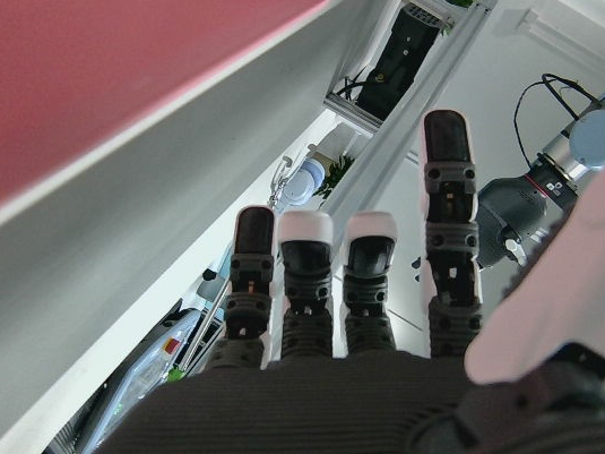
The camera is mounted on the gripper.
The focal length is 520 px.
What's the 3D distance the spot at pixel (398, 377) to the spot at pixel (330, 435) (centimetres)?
2.0 cm

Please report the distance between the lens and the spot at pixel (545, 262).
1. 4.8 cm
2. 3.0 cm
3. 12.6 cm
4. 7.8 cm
4

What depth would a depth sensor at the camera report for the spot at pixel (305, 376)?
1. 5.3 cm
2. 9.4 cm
2

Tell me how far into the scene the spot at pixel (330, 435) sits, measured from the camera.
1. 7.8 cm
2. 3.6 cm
1

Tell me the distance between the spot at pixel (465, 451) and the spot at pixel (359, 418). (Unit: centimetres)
1.6 cm

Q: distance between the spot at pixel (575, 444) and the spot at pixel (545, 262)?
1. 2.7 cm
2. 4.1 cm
1

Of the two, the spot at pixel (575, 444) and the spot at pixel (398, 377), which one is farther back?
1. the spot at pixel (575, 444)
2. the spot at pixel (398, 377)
2

